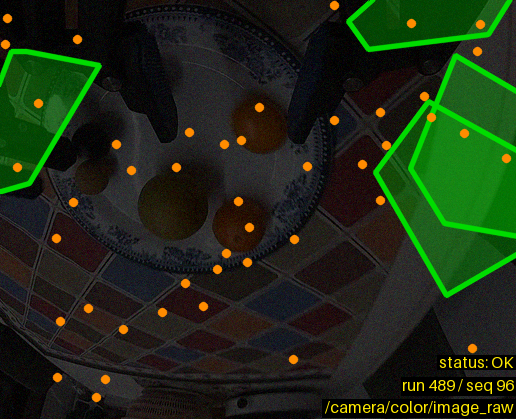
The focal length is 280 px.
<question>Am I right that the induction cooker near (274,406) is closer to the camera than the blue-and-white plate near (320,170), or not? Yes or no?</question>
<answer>No.</answer>
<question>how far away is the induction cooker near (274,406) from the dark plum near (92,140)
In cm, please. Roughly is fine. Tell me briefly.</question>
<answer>roughly 61 cm</answer>
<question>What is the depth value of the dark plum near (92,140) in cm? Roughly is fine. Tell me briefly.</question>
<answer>15 cm.</answer>
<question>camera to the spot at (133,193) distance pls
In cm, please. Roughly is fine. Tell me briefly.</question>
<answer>Estimated at 21 cm.</answer>
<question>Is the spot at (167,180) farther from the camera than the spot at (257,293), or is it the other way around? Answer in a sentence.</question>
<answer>I think the spot at (257,293).</answer>
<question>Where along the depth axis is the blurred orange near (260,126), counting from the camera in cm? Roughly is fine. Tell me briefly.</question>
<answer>Roughly 15 cm from the viewpoint.</answer>
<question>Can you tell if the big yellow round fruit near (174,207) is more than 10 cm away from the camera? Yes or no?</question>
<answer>Yes.</answer>
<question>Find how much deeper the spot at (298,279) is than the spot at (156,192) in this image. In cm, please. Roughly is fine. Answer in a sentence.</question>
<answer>The spot at (298,279) sits 11 cm further back.</answer>
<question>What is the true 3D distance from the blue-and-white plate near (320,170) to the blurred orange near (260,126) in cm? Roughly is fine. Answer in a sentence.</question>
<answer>That's roughly 6 cm.</answer>
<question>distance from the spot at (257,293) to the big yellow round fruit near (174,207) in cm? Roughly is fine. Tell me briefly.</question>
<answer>17 cm or so.</answer>
